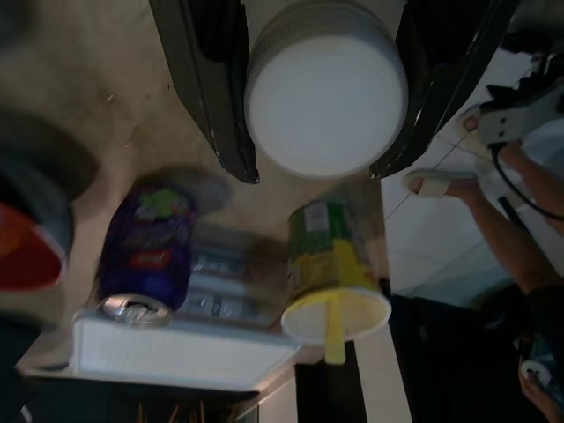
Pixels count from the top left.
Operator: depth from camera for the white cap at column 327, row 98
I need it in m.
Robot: 0.071 meters.
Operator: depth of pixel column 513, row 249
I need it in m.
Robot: 1.005 meters.
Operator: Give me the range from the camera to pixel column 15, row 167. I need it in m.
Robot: 0.258 meters.
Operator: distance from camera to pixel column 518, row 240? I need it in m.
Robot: 1.022 meters.
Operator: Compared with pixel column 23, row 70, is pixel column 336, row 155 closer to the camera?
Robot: Yep.
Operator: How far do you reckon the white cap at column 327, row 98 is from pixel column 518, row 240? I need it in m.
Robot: 1.176 meters.
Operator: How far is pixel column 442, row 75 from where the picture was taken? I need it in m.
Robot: 0.070 meters.
